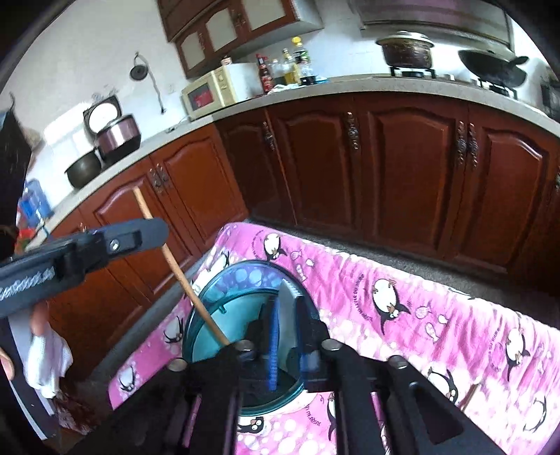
Input: Where along the depth axis is the point at (412, 348), counting from the camera? I need it in centimeters. A rough figure will do. Number only.
Output: 19
Input: Report the depth value at the point at (412, 242). I need it in centimeters. A rough figure will do. Number only.
Output: 82
Input: Which has the lower depth value, the point at (148, 89) or the point at (421, 222)?
Output: point at (421, 222)
Input: Is the point at (109, 196) more remote from the camera than the point at (209, 74)? Yes or no?
Output: No
Input: Estimate the distance from the camera to the point at (291, 140). I need it in centimeters. A rough figure will do. Number only.
Output: 86
